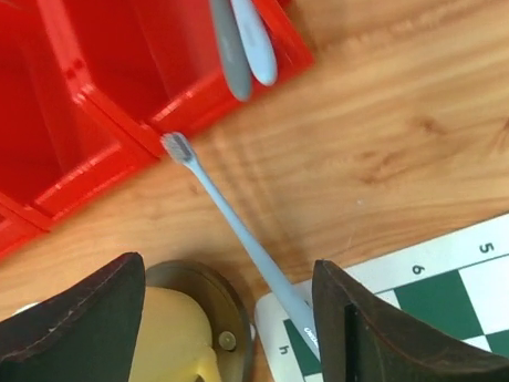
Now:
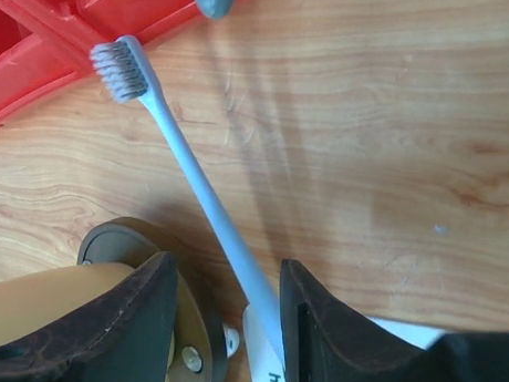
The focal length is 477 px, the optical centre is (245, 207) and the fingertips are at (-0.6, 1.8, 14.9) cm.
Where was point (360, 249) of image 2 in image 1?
[323, 230]
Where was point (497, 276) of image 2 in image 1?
[394, 215]
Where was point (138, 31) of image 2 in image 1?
[183, 130]
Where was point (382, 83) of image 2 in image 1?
[312, 138]
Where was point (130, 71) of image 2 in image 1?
[182, 146]
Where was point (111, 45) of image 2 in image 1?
[172, 134]
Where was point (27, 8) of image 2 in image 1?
[120, 122]
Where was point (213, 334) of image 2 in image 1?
[241, 316]
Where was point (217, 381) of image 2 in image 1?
[247, 358]
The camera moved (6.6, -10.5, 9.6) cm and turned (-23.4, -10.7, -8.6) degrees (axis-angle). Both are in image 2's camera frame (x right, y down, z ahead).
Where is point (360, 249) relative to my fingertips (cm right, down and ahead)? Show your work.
Match in image 1: (323, 230)
Lens distortion: small
With the camera's turn undone = (323, 230) rotated by (23.4, 10.7, 8.6) degrees = (439, 44)
Parallax in y = 44 - 249 = -205 px
Pixels from centre = 44 - 207 = -163 px
Depth = (focal length * move down - pixels from centre * move ahead) / parallax = (477 * (-10.5) - (-163) * 9.6) / (-205) = (-5008.5 - (-1564.8)) / (-205) = -3443.7 / (-205) = 16.8 cm
Right of the camera = (x - centre x) * depth / focal length = (360 - 245) * 16.8 / 477 = 4.1 cm
Down from the camera = (y - centre y) * depth / focal length = (249 - 207) * 16.8 / 477 = 1.5 cm
Offset = (right, down, depth) - fingertips = (4.1, 1.5, 16.8) - (-0.6, 1.8, 14.9) = (4.7, -0.3, 1.9) cm
Between the fingers? maybe
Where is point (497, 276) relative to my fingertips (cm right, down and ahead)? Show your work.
Match in image 1: (394, 215)
Lens distortion: small
With the camera's turn undone = (394, 215) rotated by (23.4, 10.7, 8.6) degrees = (528, 37)
Parallax in y = 37 - 276 = -239 px
Pixels from centre = 37 - 207 = -170 px
Depth = (focal length * move down - pixels from centre * move ahead) / parallax = (477 * (-10.5) - (-170) * 9.6) / (-239) = (-5008.5 - (-1632)) / (-239) = -3376.5 / (-239) = 14.1 cm
Right of the camera = (x - centre x) * depth / focal length = (497 - 245) * 14.1 / 477 = 7.4 cm
Down from the camera = (y - centre y) * depth / focal length = (276 - 207) * 14.1 / 477 = 2.0 cm
Offset = (right, down, depth) - fingertips = (7.4, 2.0, 14.1) - (-0.6, 1.8, 14.9) = (8.0, 0.2, -0.8) cm
Between the fingers? no
